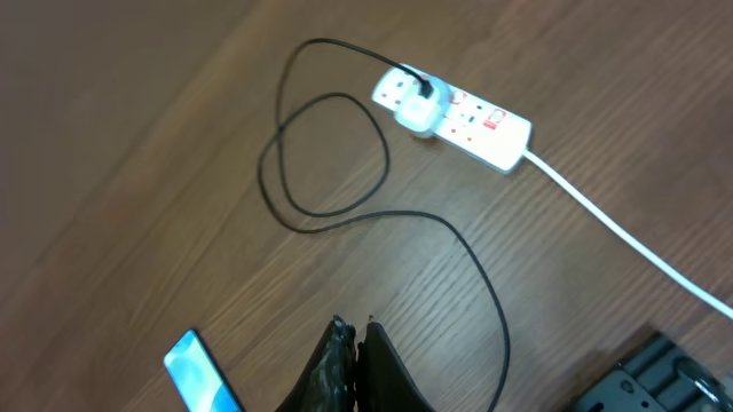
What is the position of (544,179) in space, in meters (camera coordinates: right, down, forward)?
(0.209, -0.029, 0.426)

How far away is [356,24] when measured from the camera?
0.563 metres

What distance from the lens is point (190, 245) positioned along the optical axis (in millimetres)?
603

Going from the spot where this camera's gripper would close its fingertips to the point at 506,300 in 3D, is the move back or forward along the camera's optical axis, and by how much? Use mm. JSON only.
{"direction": "forward", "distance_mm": 323}

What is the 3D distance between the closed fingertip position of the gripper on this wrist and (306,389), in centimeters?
3.5

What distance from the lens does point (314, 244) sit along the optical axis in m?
0.521

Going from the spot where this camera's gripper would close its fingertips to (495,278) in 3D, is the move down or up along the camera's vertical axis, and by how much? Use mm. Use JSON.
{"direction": "down", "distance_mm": 50}

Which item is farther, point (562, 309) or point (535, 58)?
point (535, 58)

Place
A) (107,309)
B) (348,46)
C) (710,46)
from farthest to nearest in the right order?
(107,309)
(348,46)
(710,46)

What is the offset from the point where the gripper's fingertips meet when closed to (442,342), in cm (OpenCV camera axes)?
(9.4, 12.8, 34.1)

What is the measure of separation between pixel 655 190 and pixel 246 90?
57.9 centimetres

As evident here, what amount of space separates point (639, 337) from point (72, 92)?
2.695 ft

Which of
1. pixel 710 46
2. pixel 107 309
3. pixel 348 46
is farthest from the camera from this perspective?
pixel 107 309

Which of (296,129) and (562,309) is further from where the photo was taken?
(296,129)

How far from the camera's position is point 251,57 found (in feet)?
2.064

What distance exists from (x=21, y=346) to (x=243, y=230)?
55.1 cm

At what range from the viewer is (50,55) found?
52.7 centimetres

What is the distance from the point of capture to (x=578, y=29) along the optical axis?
1.452 ft

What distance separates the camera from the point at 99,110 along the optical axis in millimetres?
620

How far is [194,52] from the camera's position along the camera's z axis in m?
0.649

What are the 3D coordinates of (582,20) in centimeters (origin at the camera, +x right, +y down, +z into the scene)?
(26.4, -22.2, 44.3)

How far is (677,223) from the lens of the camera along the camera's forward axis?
37.3 cm

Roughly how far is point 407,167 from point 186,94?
1.464 feet

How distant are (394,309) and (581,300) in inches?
8.16

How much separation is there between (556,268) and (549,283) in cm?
1.8

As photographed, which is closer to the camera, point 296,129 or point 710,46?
point 710,46

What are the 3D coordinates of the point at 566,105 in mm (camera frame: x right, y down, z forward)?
(238, -116, 433)
